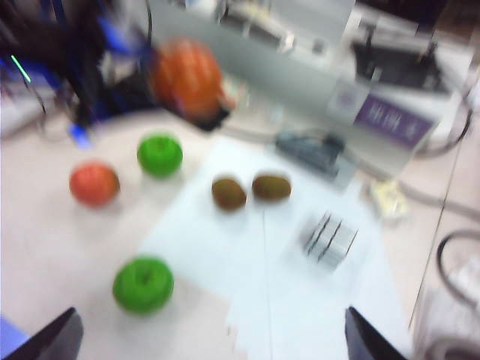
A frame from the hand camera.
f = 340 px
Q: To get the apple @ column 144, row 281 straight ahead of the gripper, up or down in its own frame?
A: down
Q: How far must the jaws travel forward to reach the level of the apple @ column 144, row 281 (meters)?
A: about 0.247 m
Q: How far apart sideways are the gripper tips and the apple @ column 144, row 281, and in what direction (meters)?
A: 0.127 m left
